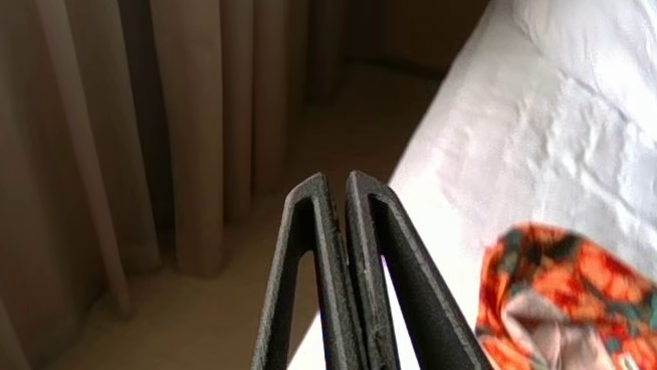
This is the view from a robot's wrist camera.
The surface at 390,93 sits 8 ft from the camera.
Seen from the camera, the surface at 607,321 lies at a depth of 3 ft.
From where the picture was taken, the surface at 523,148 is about 4 ft away.
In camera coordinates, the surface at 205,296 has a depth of 6 ft.
